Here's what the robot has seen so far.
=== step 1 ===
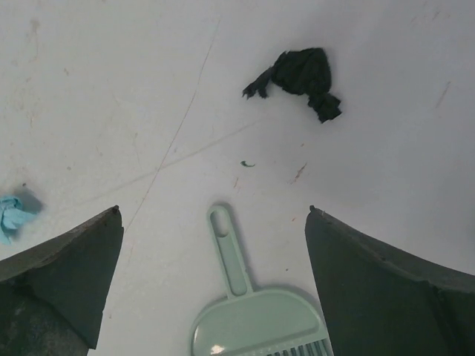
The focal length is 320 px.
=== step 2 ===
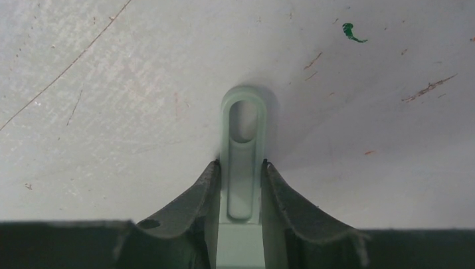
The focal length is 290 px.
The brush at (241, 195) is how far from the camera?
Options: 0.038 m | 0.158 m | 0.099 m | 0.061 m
0.158 m
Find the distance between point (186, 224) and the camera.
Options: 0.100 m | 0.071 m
0.071 m
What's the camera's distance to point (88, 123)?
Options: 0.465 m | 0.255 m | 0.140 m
0.140 m
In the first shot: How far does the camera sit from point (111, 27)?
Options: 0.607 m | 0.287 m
0.287 m
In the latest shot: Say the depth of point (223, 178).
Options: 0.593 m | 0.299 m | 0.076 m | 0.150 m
0.150 m
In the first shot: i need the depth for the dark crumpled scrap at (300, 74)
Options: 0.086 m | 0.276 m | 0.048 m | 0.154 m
0.276 m
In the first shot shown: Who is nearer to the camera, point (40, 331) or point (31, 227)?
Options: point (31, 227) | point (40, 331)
point (40, 331)
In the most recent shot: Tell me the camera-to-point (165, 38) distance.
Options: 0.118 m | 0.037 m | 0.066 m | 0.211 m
0.118 m
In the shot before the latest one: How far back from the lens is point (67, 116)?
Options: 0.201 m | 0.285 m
0.285 m
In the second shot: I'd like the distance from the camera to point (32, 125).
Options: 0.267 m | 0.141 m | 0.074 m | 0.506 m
0.141 m
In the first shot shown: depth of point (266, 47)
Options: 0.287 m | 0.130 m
0.287 m
